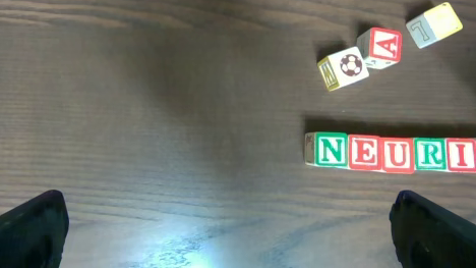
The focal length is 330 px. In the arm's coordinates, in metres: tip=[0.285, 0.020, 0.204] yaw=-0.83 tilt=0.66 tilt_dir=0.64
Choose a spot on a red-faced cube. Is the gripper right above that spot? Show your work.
Red-faced cube: pixel (380, 41)
Going straight down, the gripper lands at: (205, 175)
Gap right in the image ≈ 0.159 m
Gap up in the image ≈ 0.123 m
Image right, in the arm's axes = (cos(yaw), sin(yaw)) = (cos(-0.83), sin(-0.83)) = (0.675, -0.738)
Image up, in the arm's axes = (-sin(yaw), cos(yaw)) = (0.738, 0.675)
Move = gap right · image right + gap up · image up = 0.159 · (0.675, -0.738) + 0.123 · (0.738, 0.675) = (0.198, -0.034) m
Target = tip + move = (0.285, 0.020) + (0.198, -0.034) = (0.483, -0.014) m
Length of the move = √(0.198² + (-0.034)²) = 0.201 m
Lined up (within 0.02 m)? 0.201 ≥ 0.02, so no
